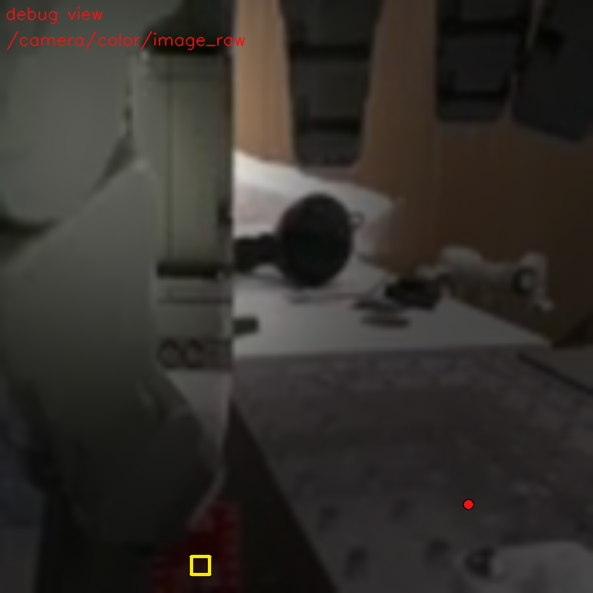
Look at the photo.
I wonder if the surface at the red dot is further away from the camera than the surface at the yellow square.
yep

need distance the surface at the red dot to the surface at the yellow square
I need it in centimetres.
11.5 cm

